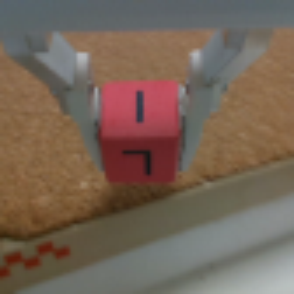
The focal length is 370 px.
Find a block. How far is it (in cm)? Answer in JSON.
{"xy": [138, 134], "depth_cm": 17.0}
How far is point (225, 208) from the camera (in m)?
0.248
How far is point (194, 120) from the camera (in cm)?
17.5
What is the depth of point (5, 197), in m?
0.204
